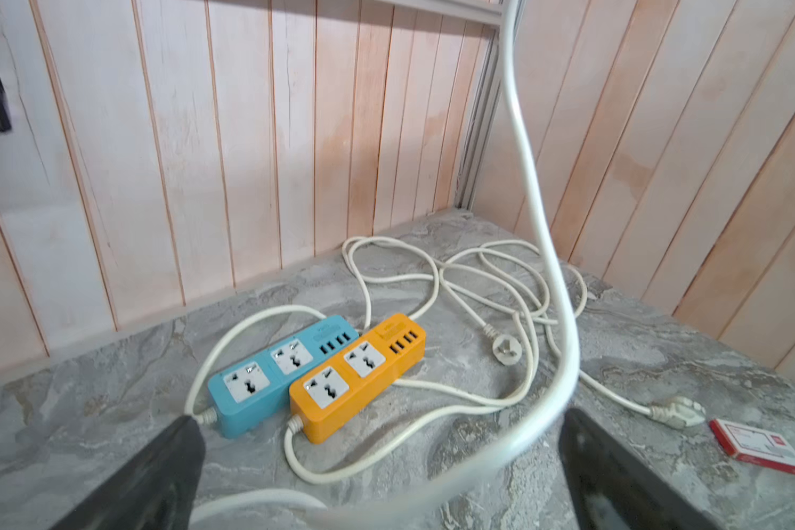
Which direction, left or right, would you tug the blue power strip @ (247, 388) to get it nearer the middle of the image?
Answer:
Right.
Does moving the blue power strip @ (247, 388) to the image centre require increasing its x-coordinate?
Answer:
Yes.
